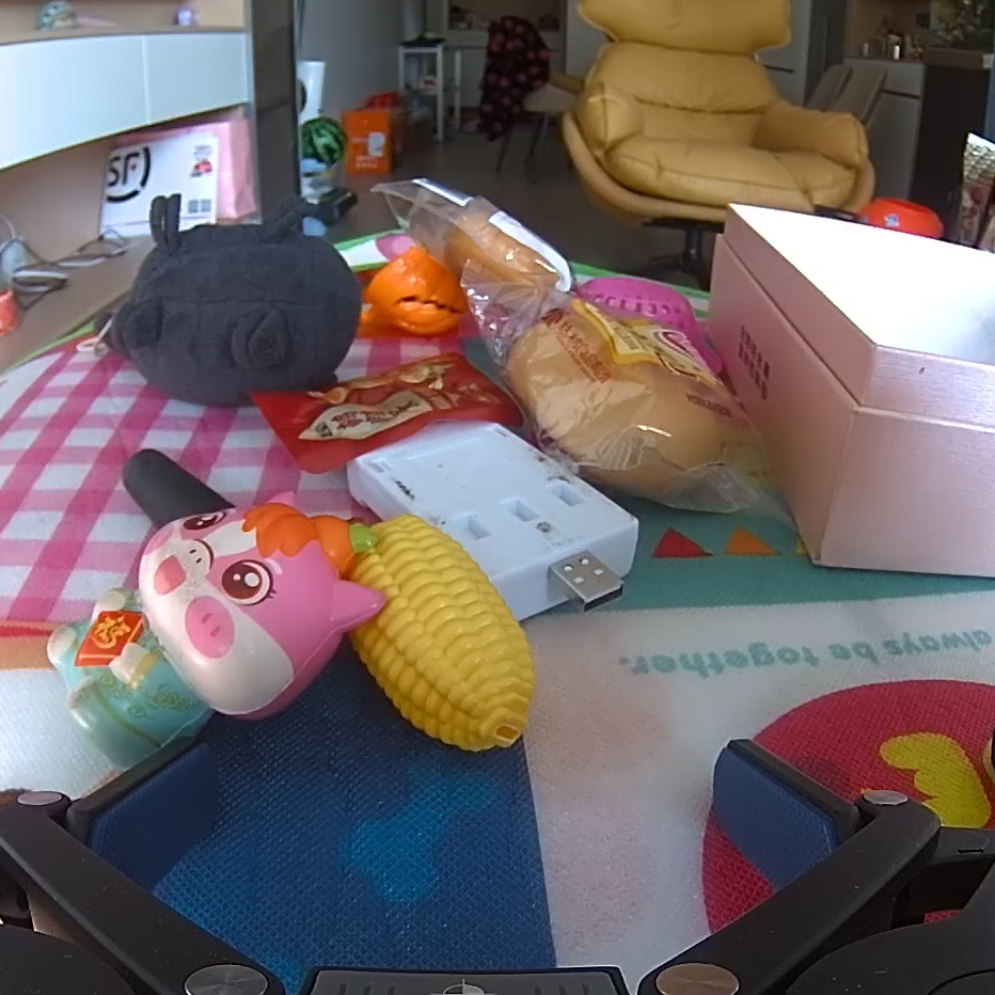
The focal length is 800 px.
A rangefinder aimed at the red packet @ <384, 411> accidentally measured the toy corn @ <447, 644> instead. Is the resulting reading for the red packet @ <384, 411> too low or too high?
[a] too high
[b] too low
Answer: [b] too low
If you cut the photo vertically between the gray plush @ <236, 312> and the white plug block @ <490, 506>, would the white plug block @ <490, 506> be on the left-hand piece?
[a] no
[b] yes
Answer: [a] no
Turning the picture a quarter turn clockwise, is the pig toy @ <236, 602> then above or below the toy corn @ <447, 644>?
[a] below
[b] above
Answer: [b] above
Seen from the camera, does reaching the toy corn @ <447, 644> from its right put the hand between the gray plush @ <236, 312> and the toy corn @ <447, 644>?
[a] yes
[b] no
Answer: [b] no
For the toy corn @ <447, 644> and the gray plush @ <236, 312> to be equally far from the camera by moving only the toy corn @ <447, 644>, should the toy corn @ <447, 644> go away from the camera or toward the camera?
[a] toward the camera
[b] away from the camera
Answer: [b] away from the camera
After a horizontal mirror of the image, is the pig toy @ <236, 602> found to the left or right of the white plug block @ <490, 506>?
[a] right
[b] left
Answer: [a] right
